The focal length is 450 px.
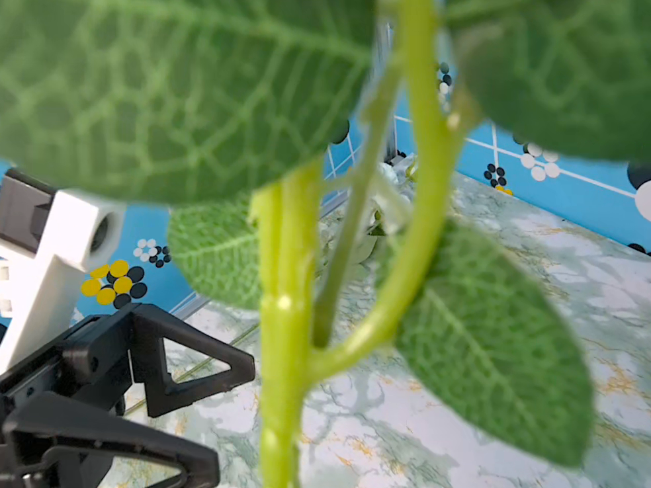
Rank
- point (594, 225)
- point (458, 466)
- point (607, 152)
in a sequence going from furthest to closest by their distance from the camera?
1. point (594, 225)
2. point (458, 466)
3. point (607, 152)

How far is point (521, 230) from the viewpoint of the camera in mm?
666

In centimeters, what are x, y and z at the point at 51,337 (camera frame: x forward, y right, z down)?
(20.3, -13.8, 4.4)

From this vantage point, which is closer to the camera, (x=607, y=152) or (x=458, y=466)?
(x=607, y=152)

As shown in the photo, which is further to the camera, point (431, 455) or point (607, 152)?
point (431, 455)

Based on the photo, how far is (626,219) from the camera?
0.596 m

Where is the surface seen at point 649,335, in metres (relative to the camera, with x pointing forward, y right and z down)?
(0.534, 0.346, 0.097)

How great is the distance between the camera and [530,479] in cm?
44.4

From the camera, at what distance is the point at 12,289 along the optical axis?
182mm

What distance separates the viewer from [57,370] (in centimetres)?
19.6

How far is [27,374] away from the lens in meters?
0.185

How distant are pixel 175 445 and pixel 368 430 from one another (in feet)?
1.206

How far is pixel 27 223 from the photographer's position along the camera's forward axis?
0.578 feet

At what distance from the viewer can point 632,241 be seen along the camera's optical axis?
23.80 inches

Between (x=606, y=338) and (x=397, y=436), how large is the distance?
0.835 feet

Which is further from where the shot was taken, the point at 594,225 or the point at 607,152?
the point at 594,225

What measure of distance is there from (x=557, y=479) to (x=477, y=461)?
68mm

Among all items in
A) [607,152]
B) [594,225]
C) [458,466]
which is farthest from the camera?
[594,225]

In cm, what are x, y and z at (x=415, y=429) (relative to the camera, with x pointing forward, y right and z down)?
(49.1, 9.5, 19.0)

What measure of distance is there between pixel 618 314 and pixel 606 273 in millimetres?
60

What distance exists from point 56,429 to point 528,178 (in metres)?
0.659

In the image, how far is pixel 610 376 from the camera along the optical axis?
19.97 inches

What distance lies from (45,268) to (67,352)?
46 mm
